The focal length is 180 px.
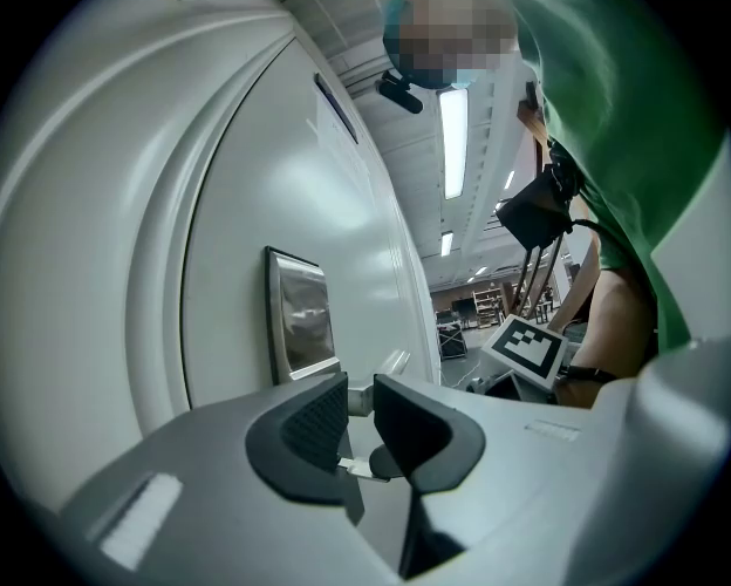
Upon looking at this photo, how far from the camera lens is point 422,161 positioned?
135.2cm

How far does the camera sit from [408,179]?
1.55 metres

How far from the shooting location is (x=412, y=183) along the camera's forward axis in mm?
1598

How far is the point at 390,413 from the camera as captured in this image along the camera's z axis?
0.09 metres

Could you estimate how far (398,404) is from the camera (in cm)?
7.9

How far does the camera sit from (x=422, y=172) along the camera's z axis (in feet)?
4.84

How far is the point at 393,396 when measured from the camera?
0.08 metres
